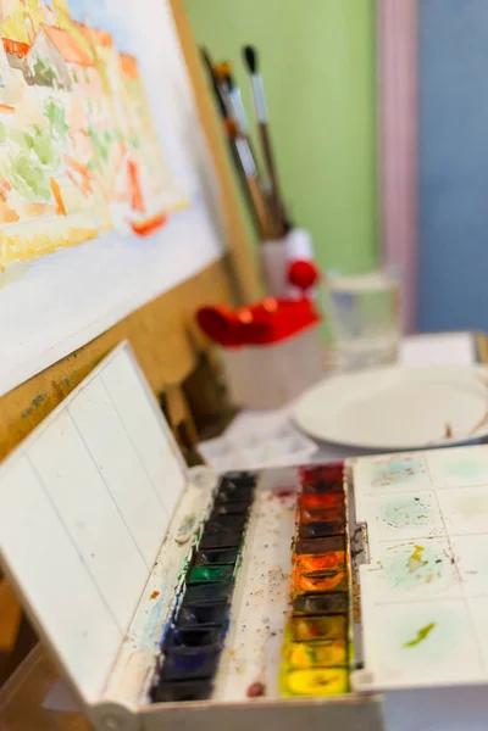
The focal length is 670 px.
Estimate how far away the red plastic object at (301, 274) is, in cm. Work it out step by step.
Opposite edges: (303, 259), (303, 294)
Real size across the view ≈ 4.5 cm
Size in the image = 294 − 259 = 35 px
Distance from the camera = focal length × real size ÷ size in the image = 670 × 4.5 ÷ 35 = 86.1 cm
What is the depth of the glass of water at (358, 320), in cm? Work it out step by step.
Opposite edges: (363, 273), (363, 368)
Real size across the view ≈ 12.5 cm
Size in the image = 368 − 273 = 95 px
Distance from the camera = focal length × real size ÷ size in the image = 670 × 12.5 ÷ 95 = 88.2 cm
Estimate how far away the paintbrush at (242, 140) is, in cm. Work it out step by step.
Opposite edges: (220, 64), (274, 239)
Real size across the view ≈ 24.1 cm
Size in the image = √((274 − 220)² + (239 − 64)²) = 183 px
Distance from the camera = focal length × real size ÷ size in the image = 670 × 24.1 ÷ 183 = 88.2 cm
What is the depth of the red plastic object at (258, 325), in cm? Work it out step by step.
Opposite edges: (200, 330), (319, 314)
Real size across the view ≈ 13.6 cm
Size in the image = √((319 − 200)² + (330 − 314)²) = 120 px
Distance from the camera = focal length × real size ÷ size in the image = 670 × 13.6 ÷ 120 = 75.9 cm
